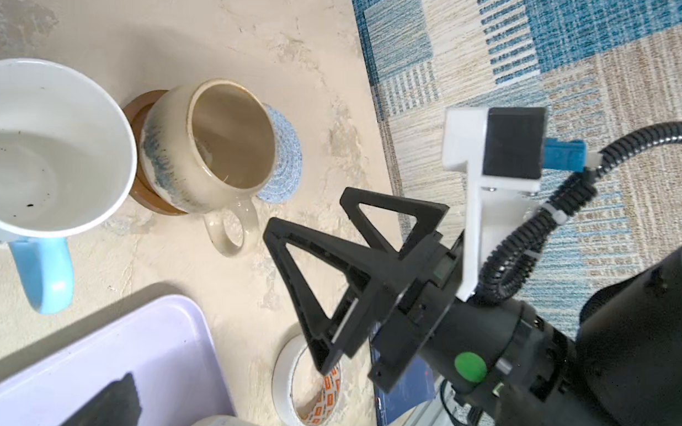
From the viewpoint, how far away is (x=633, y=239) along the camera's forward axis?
1.704ft

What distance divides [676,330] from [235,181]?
280 millimetres

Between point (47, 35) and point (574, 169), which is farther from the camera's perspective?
point (47, 35)

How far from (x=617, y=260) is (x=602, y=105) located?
0.645 feet

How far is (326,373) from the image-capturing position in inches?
7.54

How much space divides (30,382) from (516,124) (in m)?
0.325

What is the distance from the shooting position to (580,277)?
1.849 feet

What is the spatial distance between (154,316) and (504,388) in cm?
28.8

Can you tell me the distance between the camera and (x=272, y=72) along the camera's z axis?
1.494 feet

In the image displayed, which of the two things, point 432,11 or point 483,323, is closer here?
point 483,323

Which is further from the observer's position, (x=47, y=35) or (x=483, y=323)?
(x=47, y=35)

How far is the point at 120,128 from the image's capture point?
0.201m

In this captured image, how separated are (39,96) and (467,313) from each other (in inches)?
10.25

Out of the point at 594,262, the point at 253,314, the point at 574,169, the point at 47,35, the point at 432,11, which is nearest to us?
the point at 574,169

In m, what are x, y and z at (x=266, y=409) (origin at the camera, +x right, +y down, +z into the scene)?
(-0.079, 0.188, 0.388)

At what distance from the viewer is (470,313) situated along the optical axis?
199mm

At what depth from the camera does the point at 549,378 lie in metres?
0.189

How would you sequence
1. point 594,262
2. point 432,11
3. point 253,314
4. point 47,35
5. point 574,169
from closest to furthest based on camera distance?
point 574,169 < point 47,35 < point 253,314 < point 594,262 < point 432,11

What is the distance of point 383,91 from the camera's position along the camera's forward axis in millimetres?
704

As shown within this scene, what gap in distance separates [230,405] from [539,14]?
60.7 centimetres

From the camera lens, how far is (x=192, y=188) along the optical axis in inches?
10.37

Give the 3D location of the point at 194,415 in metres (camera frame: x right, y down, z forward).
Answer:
(-0.128, 0.163, 0.321)

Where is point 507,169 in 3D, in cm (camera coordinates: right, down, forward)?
(7.7, -1.9, 17.8)
